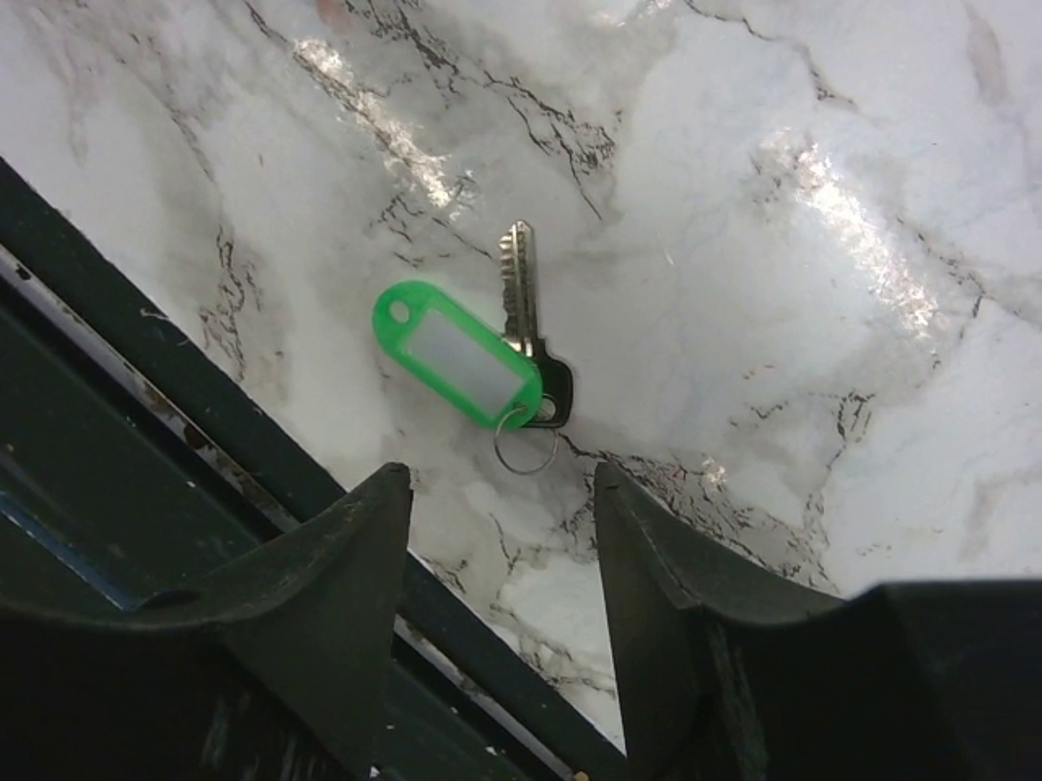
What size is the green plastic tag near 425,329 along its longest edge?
0.049 metres
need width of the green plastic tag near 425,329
0.022 metres
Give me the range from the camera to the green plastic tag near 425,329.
0.162 metres
